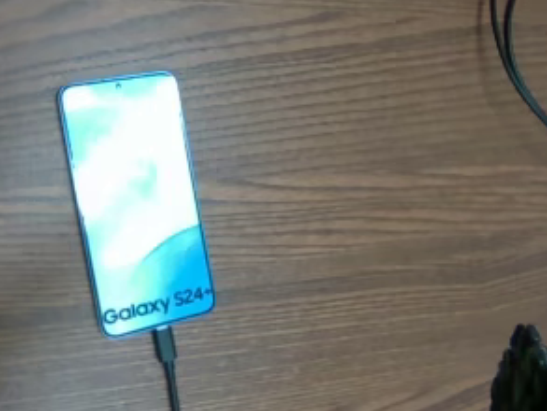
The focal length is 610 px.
> Planning a pinch grasp: is the phone at (124,113) narrower than the 0.03 m finger gap?
no
> What does the phone at (124,113) measure lengthwise, in metres?
0.156 m or so.
